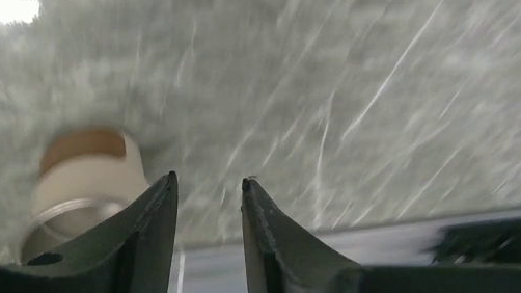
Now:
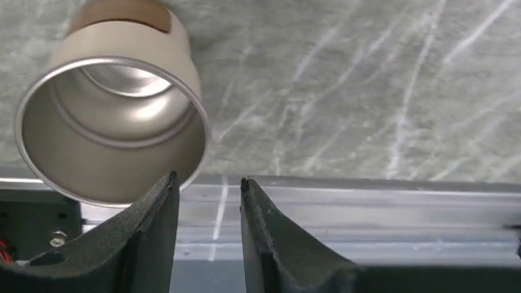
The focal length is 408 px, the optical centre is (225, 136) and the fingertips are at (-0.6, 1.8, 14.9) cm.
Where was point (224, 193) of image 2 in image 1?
[182, 261]
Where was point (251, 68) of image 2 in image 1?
[192, 163]
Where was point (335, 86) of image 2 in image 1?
[260, 168]
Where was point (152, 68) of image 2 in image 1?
[114, 199]
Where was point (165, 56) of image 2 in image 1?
[124, 185]
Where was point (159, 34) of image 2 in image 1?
[116, 162]
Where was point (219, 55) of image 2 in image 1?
[165, 159]
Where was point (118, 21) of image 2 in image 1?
[83, 155]
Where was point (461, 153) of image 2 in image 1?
[369, 201]
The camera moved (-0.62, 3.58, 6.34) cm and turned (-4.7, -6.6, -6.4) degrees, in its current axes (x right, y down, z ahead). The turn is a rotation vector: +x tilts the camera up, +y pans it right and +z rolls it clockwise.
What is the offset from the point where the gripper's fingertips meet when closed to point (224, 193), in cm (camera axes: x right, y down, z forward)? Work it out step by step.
Match in image 1: (182, 261)
Lens distortion: small
Without the rotation = (182, 261) rotated by (4.7, 6.6, 6.4) degrees = (218, 222)
Parallax in y = 222 - 193 = 29 px
Pixels from centre = 222 - 136 = 86 px
Depth = (focal length · move down - pixels from centre · move ahead) / parallax = (408 · 3.58 - 86 · 6.34) / 29 = (1460.64 - 545.24) / 29 = 915.4 / 29 = 31.6 cm
Right of the camera = (x - centre x) · depth / focal length = (224 - 225) · 31.6 / 408 = -0.1 cm
Down from the camera = (y - centre y) · depth / focal length = (193 - 136) · 31.6 / 408 = 4.4 cm
Offset = (right, down, depth) - fingertips = (-0.1, 4.4, 31.6) - (-0.6, 1.8, 14.9) = (0.5, 2.6, 16.7) cm
Is that point where the fingertips would close? no
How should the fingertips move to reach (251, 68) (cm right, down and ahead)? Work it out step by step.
Match in image 1: (192, 163)
Lens distortion: small
Without the rotation = (192, 163) rotated by (4.7, 6.6, 6.4) degrees = (238, 128)
Parallax in y = 128 - 68 = 60 px
Pixels from centre = 128 - 136 = -8 px
Depth = (focal length · move down - pixels from centre · move ahead) / parallax = (408 · 3.58 - (-8) · 6.34) / 60 = (1460.64 - (-50.72)) / 60 = 1511.36 / 60 = 25.2 cm
Right of the camera = (x - centre x) · depth / focal length = (251 - 225) · 25.2 / 408 = 1.6 cm
Down from the camera = (y - centre y) · depth / focal length = (68 - 136) · 25.2 / 408 = -4.2 cm
Offset = (right, down, depth) - fingertips = (1.6, -4.2, 25.2) - (-0.6, 1.8, 14.9) = (2.2, -6.0, 10.3) cm
Is that point where the fingertips would close? no
